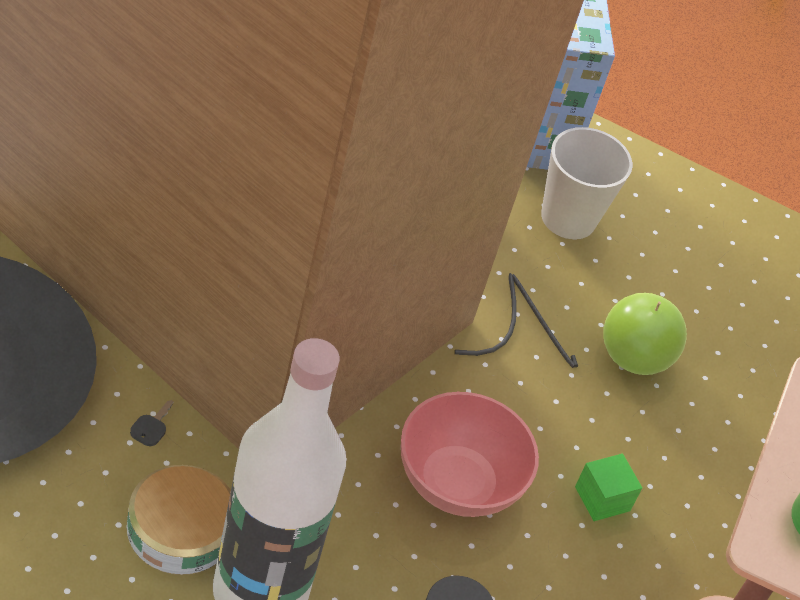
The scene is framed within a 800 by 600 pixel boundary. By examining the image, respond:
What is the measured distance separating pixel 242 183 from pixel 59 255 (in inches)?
12.29

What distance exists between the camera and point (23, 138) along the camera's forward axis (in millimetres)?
1405

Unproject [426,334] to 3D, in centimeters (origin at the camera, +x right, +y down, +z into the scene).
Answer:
(2.3, 3.0, 147.6)

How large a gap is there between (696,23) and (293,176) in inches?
79.44

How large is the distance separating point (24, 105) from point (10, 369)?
8.71 inches

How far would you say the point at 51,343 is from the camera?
144.0 centimetres

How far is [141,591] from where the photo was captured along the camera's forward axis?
1317 mm

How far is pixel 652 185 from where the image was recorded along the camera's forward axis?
171.3cm

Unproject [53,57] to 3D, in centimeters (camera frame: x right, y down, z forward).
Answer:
(-26.6, -18.6, 130.8)

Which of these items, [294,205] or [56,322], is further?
[56,322]

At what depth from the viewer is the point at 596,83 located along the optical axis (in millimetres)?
1610

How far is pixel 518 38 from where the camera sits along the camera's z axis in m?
1.216

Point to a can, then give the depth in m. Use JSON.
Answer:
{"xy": [178, 519], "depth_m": 1.323}

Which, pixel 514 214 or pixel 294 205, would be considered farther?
pixel 514 214

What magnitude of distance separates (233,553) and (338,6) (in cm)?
43.0

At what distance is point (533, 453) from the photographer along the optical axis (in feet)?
4.645

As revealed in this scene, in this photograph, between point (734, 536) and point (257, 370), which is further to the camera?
point (257, 370)

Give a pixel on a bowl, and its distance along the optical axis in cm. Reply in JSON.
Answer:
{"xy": [468, 453], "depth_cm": 145.3}

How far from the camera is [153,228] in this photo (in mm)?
1333
